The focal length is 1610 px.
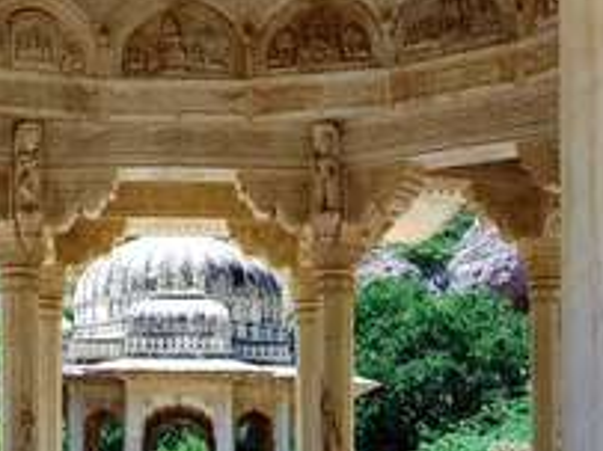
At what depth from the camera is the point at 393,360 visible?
50.5 meters

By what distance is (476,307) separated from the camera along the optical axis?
51.3 metres

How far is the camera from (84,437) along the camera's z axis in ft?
129

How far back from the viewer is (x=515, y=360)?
50.4 metres

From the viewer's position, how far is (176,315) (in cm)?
3775

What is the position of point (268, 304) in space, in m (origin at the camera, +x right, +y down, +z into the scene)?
(-0.82, 1.95, 39.96)

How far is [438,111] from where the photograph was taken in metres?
16.8

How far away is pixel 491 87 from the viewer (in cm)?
1630

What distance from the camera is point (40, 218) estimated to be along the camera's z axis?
17349 mm

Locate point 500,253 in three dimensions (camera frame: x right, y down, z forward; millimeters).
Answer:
(7160, 1023, 58923)

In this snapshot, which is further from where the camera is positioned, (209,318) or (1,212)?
(209,318)

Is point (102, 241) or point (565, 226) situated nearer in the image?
point (565, 226)

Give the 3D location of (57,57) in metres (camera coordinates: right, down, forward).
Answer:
(-2.60, -1.79, 17.08)

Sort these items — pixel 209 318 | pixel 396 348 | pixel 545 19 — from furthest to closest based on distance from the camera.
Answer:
pixel 396 348 → pixel 209 318 → pixel 545 19

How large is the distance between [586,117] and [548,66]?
7.65 metres

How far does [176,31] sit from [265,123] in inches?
54.4

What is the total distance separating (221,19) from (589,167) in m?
9.64

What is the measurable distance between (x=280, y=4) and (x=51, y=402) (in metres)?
6.70

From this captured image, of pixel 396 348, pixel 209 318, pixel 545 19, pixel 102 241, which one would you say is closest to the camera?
pixel 545 19

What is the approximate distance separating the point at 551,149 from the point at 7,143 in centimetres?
570

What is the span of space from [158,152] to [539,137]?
411 centimetres

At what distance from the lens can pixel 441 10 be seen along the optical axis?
16.7 meters
